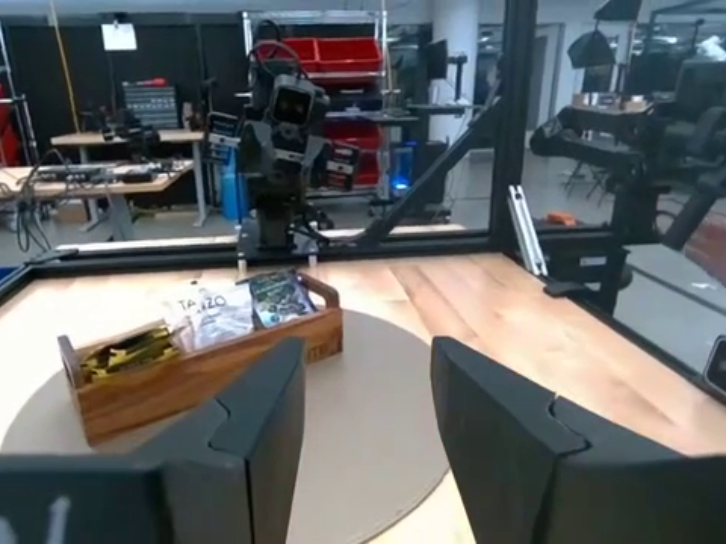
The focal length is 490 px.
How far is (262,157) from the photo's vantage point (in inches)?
20.64

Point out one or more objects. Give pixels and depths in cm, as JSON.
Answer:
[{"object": "box", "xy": [194, 363], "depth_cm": 38.8}]

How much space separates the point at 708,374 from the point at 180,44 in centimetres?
462.2

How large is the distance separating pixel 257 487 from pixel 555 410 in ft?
0.14

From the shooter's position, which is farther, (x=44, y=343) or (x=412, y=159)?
(x=412, y=159)

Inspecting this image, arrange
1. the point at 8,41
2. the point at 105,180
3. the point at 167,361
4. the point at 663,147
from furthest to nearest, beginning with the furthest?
the point at 8,41, the point at 105,180, the point at 663,147, the point at 167,361

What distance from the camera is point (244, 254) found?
0.73 metres

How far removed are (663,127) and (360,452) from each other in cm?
66.7

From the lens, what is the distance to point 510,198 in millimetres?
773

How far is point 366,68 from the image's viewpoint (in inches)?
175.13

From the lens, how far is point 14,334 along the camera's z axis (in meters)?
0.53

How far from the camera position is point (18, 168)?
2.08 m

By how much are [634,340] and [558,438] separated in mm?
532

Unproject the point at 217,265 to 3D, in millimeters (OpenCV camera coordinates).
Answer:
(-225, -10, 739)

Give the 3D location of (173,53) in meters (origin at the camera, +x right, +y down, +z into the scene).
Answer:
(-1.648, -1.893, 4.122)

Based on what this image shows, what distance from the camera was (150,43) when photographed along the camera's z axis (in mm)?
4089

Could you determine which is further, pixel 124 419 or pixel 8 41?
pixel 8 41

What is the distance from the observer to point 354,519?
302mm
